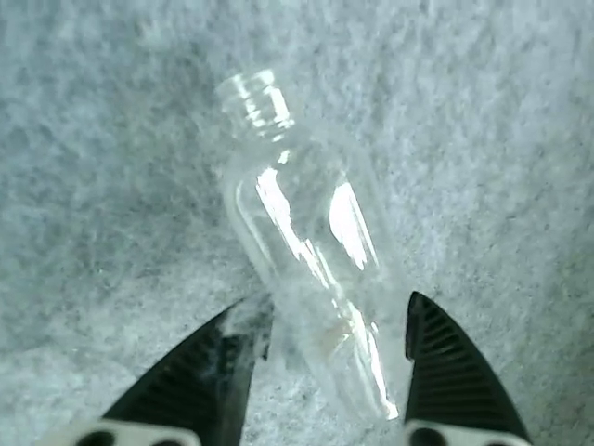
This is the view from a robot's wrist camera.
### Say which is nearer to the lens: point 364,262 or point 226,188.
point 226,188

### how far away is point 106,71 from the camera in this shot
10.6 centimetres

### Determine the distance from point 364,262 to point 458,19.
8.8 centimetres

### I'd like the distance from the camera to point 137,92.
11.0 centimetres

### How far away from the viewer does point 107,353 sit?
13.0 centimetres

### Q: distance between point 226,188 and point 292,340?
6.1 centimetres

